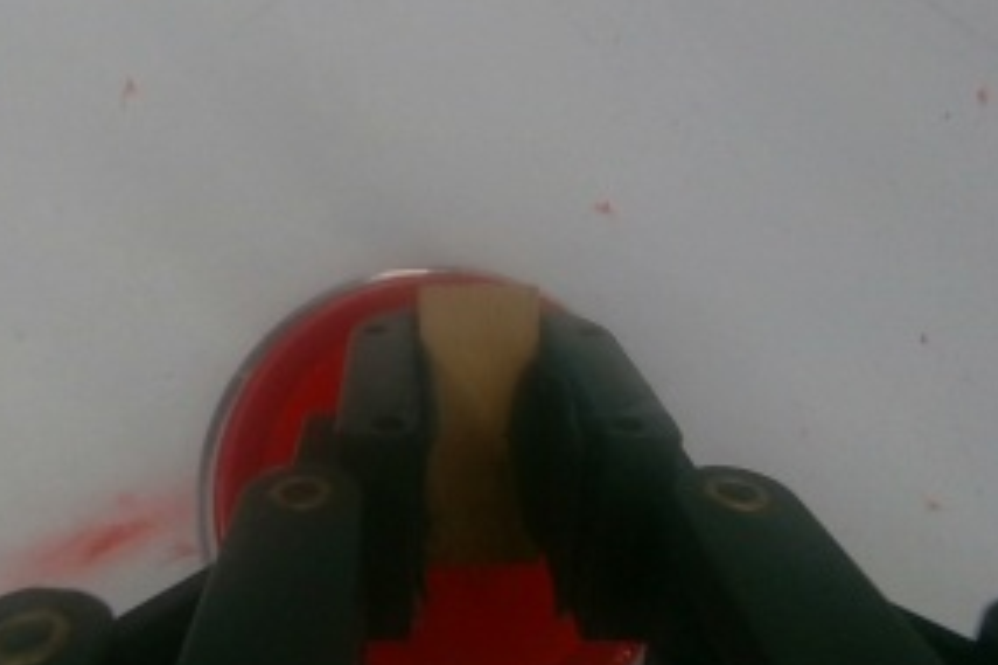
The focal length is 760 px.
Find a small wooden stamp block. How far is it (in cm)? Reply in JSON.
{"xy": [477, 414], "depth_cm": 9.4}
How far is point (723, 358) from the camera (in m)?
0.154
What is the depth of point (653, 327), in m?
0.154
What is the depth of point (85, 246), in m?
0.144
